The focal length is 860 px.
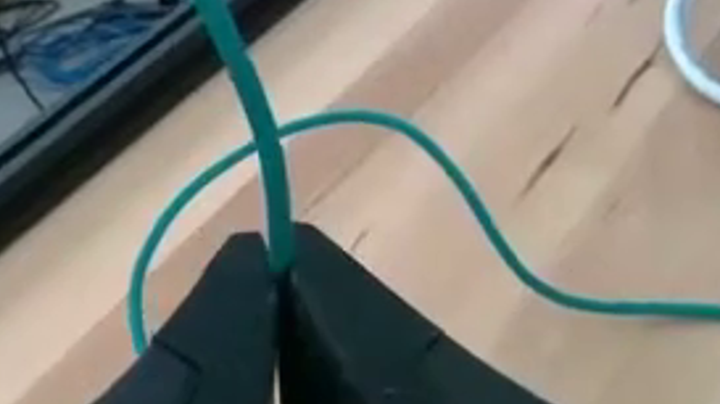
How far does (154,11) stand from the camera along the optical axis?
1915mm

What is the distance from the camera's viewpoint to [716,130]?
22.7 cm

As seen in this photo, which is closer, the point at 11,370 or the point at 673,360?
the point at 673,360

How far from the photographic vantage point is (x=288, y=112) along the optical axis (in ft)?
0.890

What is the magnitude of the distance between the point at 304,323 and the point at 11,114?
1.859 m

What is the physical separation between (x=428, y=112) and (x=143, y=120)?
0.094 metres

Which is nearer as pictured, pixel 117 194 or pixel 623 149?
pixel 623 149

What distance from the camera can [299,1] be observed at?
31.8cm

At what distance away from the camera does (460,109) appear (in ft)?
0.831

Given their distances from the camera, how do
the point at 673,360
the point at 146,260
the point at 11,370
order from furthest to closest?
the point at 146,260 > the point at 11,370 > the point at 673,360

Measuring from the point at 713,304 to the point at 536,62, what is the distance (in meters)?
0.098

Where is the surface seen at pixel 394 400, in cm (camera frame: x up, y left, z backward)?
(-1.5, -0.2, -6.7)

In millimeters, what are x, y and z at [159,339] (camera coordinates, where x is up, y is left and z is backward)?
(-12, 17, -73)

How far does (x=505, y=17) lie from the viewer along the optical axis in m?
0.284

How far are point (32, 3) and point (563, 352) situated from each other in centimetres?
224.1

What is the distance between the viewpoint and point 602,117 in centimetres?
23.9

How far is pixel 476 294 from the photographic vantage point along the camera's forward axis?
20.5cm

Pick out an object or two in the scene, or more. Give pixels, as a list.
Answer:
- teal cord [241,64]
